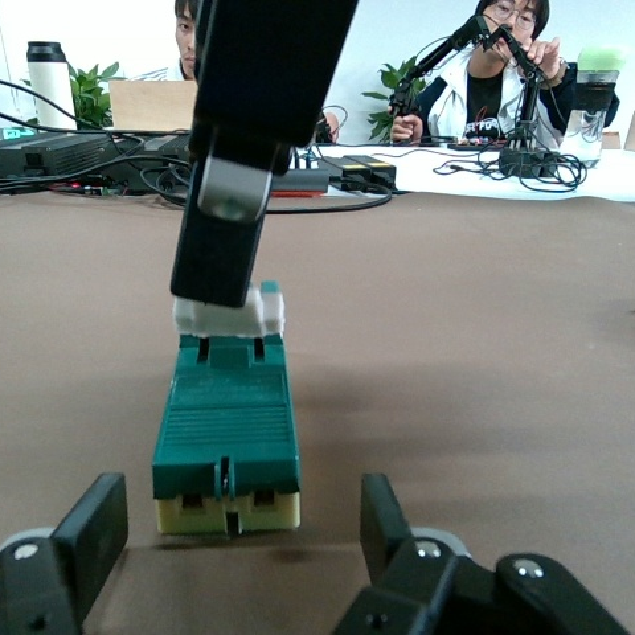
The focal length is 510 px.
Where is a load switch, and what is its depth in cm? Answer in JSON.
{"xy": [226, 437], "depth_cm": 15.8}
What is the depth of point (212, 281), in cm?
16.8
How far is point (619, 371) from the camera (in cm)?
25.4
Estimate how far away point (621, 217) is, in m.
0.562
